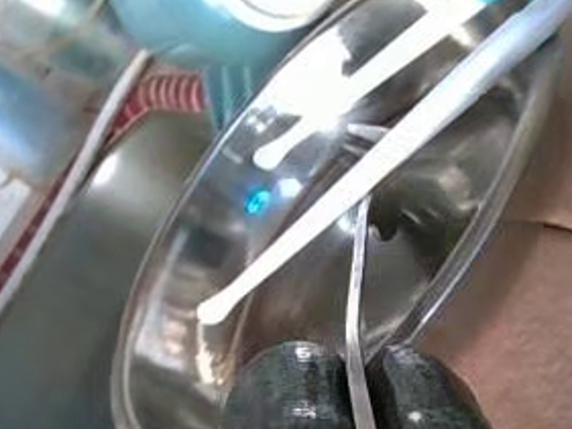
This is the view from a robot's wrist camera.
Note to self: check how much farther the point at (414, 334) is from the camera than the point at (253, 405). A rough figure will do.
Close to 7 cm.
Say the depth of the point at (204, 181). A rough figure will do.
Depth: 26 cm.
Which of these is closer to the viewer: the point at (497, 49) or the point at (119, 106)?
The closer one is the point at (497, 49).
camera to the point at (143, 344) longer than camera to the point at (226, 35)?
No
